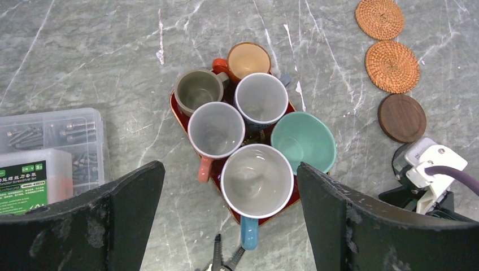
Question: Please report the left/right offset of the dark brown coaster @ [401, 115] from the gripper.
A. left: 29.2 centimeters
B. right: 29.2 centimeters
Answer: B.

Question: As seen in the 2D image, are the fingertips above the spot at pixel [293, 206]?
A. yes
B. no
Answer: A.

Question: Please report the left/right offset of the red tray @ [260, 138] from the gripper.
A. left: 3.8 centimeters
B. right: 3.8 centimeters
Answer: B.

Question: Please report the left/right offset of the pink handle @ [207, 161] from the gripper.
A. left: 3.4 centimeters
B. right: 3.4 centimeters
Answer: A.

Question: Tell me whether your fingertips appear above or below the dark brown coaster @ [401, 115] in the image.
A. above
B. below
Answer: B.

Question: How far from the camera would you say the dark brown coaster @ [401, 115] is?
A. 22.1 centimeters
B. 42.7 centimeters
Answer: B.

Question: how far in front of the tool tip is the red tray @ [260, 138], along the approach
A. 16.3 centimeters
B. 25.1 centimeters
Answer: A.

